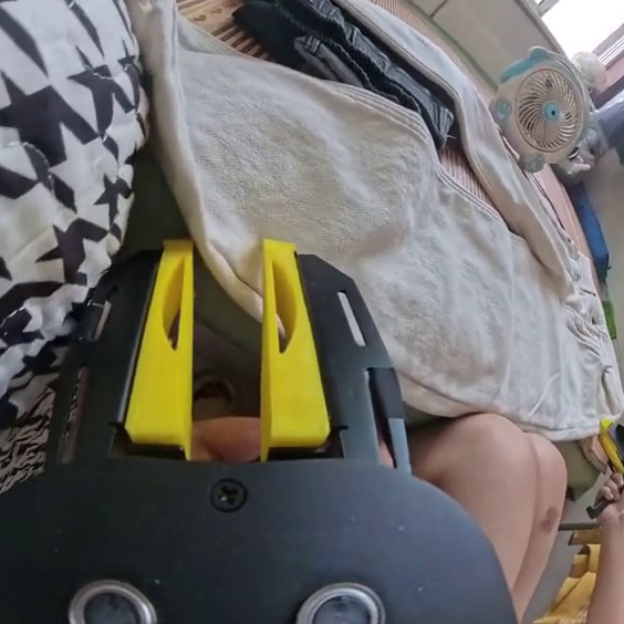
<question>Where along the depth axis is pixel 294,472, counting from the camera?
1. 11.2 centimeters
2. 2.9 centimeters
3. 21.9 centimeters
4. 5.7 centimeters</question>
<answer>4</answer>
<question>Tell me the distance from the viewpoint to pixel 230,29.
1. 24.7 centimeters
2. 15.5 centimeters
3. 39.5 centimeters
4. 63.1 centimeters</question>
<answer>1</answer>
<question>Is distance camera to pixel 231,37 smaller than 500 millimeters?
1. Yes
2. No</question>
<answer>1</answer>
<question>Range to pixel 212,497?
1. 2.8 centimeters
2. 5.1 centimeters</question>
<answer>2</answer>
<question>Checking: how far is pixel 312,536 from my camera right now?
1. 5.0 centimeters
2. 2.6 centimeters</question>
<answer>1</answer>
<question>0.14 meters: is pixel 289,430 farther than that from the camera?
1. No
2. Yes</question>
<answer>1</answer>
